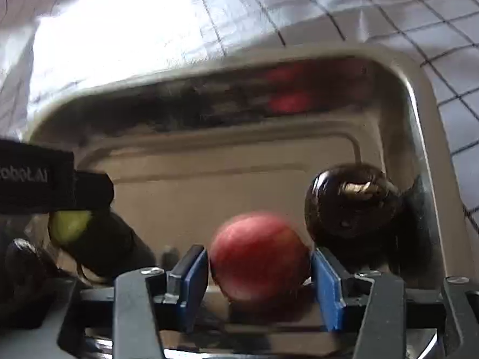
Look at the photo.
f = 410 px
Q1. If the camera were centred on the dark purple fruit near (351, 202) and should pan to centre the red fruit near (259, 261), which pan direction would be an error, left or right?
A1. right

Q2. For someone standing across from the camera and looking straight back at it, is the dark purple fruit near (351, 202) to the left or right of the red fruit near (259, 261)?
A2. left

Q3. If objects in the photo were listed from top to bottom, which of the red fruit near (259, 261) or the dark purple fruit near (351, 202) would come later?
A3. the red fruit

